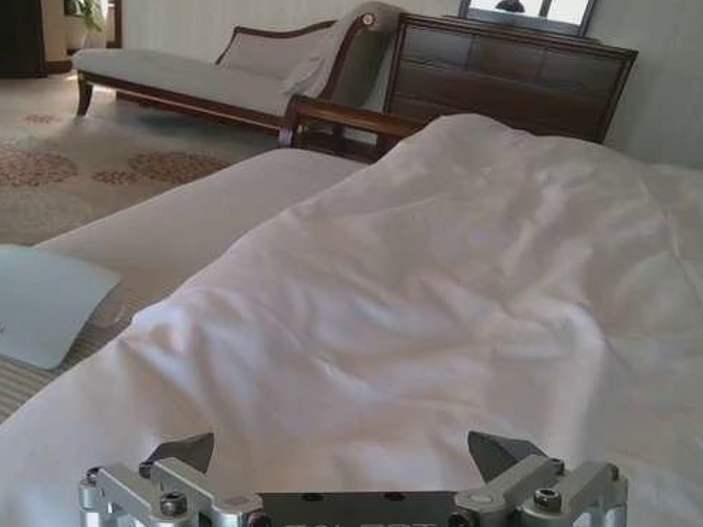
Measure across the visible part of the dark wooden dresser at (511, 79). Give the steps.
Actual size: about 111.6 cm
Edges: (394, 61), (619, 97)
Size in the image = sqrt((619 - 394)^2 + (97 - 61)^2) = 228 px
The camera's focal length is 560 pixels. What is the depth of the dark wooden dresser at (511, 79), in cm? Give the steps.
Distance from the camera = focal length * actual size / size in the image = 560 * 111.6 / 228 = 274.1 cm
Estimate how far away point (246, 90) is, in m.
3.052
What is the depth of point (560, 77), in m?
2.709
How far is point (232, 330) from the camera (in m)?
0.381
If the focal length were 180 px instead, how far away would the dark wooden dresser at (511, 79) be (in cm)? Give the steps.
Distance from the camera = focal length * actual size / size in the image = 180 * 111.6 / 228 = 88.1 cm
